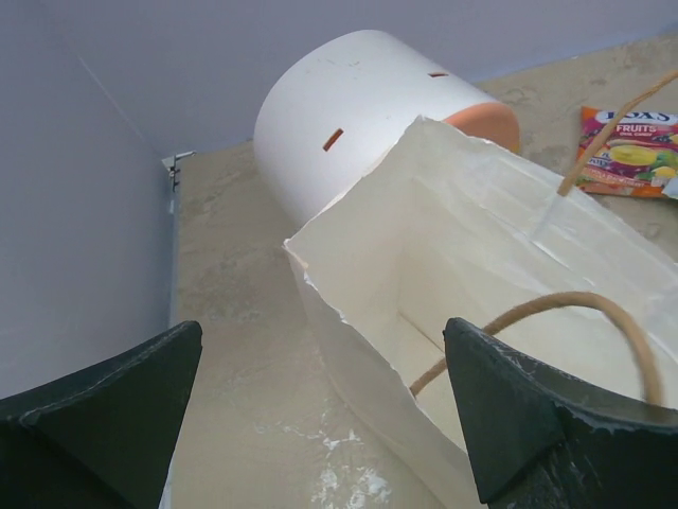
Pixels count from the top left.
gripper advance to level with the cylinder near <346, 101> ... 25.7 cm.
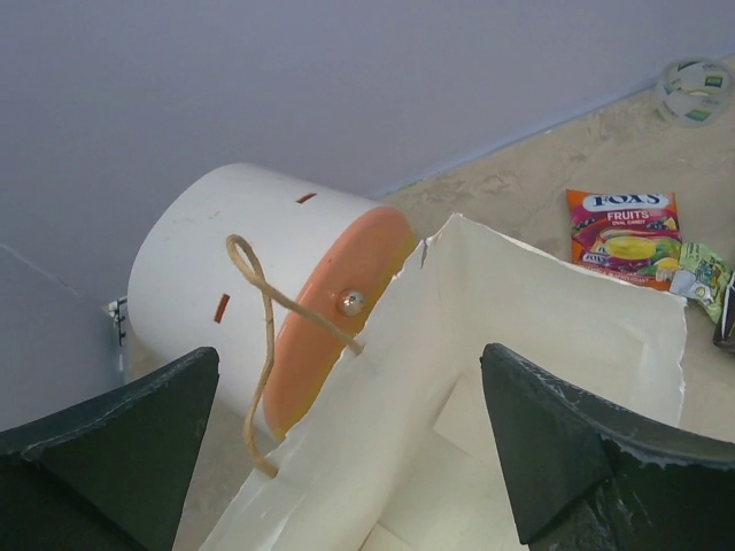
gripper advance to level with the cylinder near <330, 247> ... 15.7 cm.
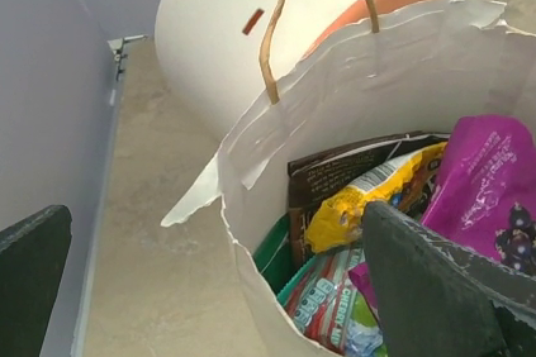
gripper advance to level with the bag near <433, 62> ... 15.3 cm.
